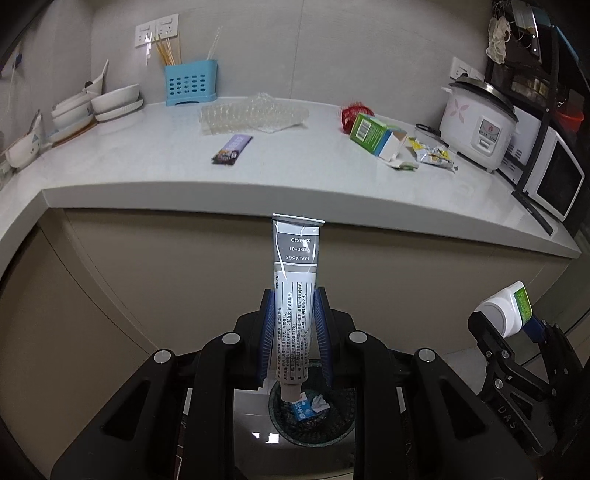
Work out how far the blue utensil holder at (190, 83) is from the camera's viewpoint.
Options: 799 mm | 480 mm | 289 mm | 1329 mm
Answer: 480 mm
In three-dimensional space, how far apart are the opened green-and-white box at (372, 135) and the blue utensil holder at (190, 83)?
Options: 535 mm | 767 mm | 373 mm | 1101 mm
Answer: 535 mm
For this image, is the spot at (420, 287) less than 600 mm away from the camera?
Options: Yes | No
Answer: Yes
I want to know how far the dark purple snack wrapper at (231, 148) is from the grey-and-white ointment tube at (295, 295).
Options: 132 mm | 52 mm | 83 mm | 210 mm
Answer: 210 mm
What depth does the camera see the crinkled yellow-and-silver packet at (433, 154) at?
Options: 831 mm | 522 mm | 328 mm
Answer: 328 mm
